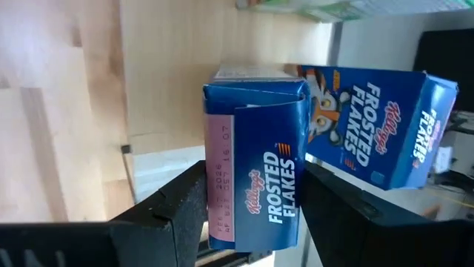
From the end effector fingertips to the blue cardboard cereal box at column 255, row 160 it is 0.022 m.
